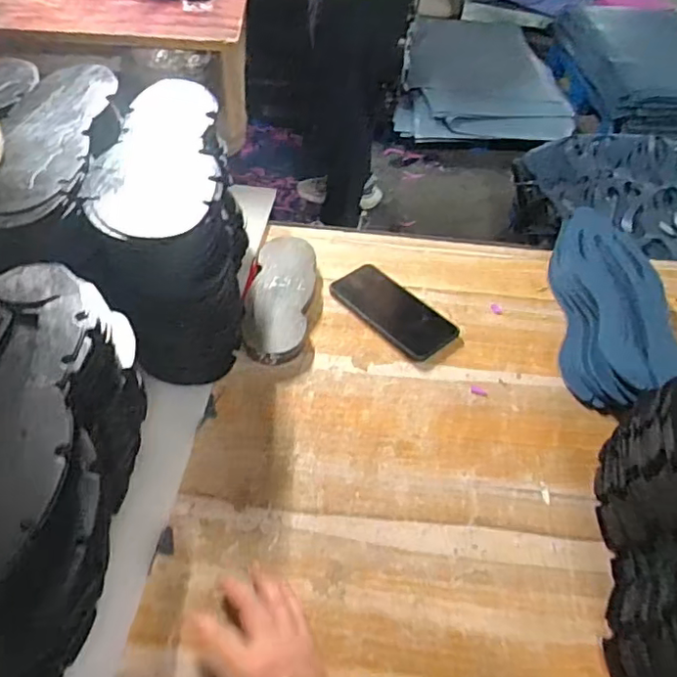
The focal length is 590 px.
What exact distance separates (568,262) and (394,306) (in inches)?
9.34

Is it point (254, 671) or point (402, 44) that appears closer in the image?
point (254, 671)

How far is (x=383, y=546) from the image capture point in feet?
1.744

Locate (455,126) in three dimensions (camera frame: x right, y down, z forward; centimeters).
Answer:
(43.1, -78.1, 215.9)

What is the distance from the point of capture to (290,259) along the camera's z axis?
763 millimetres

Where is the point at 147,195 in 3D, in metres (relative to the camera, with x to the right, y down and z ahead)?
(-0.175, -0.131, 0.534)

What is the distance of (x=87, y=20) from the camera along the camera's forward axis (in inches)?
30.81

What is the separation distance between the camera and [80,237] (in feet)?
1.724

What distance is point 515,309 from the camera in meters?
0.750

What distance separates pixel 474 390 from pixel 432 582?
220 mm

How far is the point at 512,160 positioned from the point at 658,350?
1.511 metres

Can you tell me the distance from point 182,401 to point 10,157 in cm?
28.5

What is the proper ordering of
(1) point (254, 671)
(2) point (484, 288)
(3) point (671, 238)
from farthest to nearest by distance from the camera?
(3) point (671, 238) → (2) point (484, 288) → (1) point (254, 671)

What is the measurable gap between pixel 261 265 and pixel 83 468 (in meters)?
0.412

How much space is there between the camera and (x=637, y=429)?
51.3cm

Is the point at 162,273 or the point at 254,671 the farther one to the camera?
the point at 162,273

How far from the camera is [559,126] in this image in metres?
2.001

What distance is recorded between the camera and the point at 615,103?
233.3 cm

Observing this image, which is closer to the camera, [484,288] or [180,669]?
[180,669]

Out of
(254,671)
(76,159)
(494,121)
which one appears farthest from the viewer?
(494,121)

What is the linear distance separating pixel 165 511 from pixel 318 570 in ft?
0.483

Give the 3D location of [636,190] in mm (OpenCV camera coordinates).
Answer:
(848, -422, 1677)

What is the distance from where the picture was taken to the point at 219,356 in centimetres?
63.8
